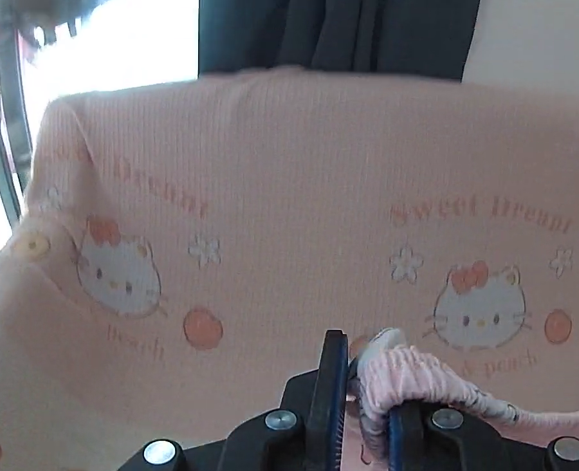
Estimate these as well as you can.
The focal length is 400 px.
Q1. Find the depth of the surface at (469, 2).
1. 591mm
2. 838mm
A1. 1. 591mm

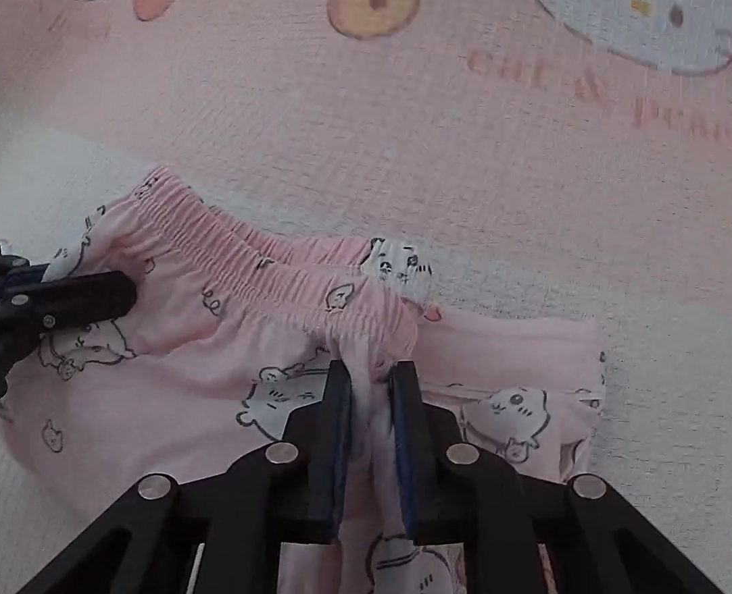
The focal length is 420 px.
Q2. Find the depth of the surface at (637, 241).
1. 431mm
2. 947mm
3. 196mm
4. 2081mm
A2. 3. 196mm

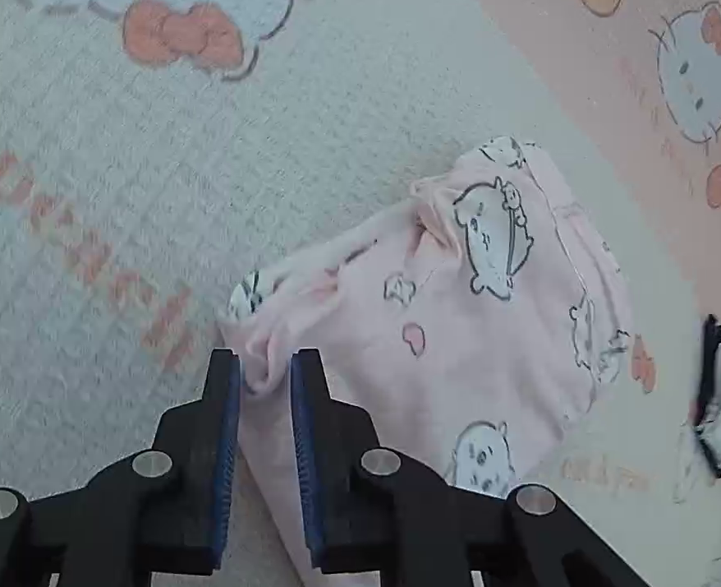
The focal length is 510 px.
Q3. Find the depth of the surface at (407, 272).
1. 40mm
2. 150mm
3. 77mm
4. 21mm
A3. 2. 150mm

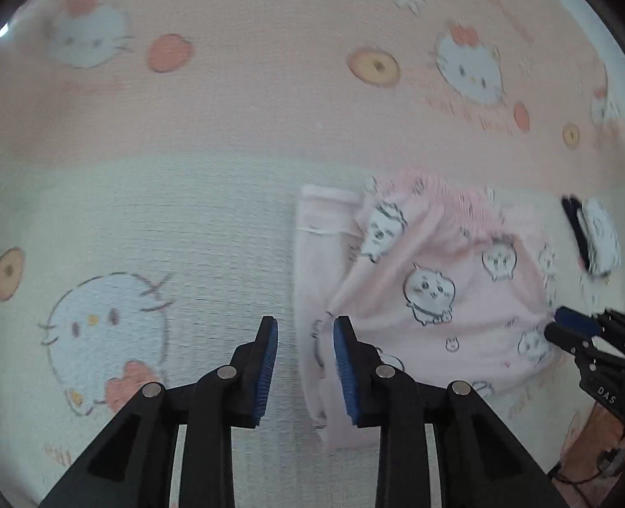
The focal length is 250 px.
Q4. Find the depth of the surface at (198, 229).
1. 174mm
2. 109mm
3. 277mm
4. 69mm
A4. 1. 174mm

